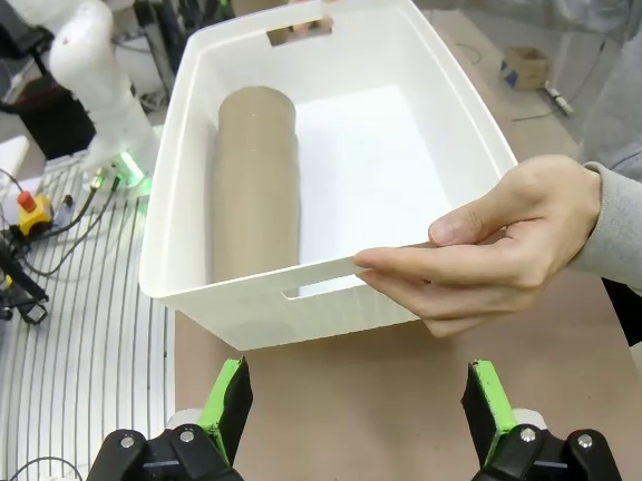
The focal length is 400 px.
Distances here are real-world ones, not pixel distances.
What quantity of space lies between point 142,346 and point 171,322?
68 millimetres

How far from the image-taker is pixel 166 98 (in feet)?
7.759

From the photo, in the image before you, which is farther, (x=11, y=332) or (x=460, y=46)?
(x=460, y=46)

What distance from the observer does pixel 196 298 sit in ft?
0.817

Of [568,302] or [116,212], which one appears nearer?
[568,302]

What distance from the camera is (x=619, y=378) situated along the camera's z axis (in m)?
0.390

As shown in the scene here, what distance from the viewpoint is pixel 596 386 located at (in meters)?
0.390

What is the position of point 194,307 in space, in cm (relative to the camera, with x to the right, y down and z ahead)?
(-8.5, 4.5, 25.8)

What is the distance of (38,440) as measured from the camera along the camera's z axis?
524 millimetres

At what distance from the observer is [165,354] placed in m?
0.616

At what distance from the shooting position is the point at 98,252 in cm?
75.7

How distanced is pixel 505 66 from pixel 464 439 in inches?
95.63

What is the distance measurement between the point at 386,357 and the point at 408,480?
5.71 inches

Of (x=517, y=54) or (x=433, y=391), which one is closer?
(x=433, y=391)

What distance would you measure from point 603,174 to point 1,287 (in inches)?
40.94

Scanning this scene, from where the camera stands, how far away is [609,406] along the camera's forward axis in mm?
373

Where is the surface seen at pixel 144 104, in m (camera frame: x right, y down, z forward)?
(-1.150, -0.895, 2.346)
